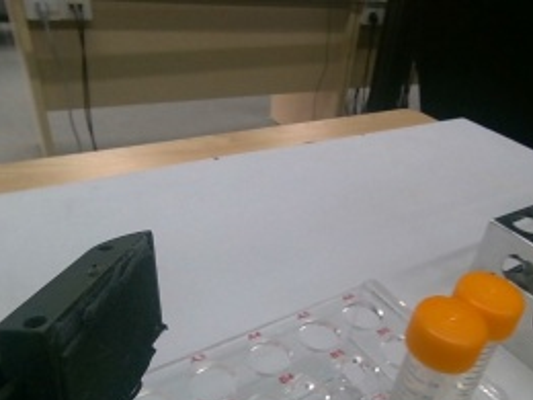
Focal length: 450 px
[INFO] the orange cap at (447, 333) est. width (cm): 1.9
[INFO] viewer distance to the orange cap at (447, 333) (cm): 11.9
